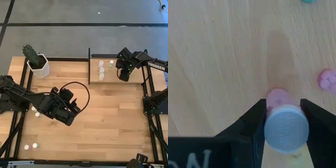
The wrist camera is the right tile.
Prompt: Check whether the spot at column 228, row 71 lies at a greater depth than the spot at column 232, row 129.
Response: yes

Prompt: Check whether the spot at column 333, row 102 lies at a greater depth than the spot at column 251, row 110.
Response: yes

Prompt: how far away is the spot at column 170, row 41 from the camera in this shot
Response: ~12.4 cm

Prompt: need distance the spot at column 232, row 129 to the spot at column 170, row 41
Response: ~9.5 cm

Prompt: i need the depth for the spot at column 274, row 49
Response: ~13.0 cm

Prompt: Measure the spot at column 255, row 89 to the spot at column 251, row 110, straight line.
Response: ~4.8 cm

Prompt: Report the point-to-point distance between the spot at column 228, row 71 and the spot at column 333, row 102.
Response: ~10.6 cm

